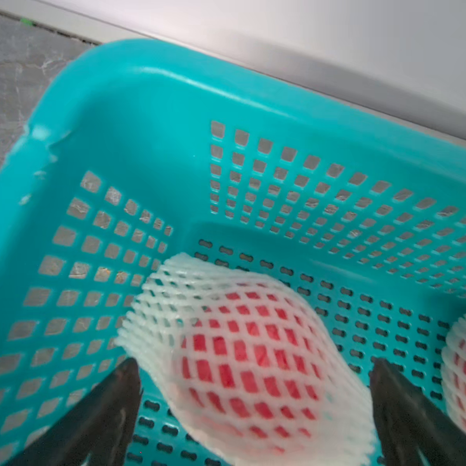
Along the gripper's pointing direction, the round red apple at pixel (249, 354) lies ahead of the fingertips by 1 cm.
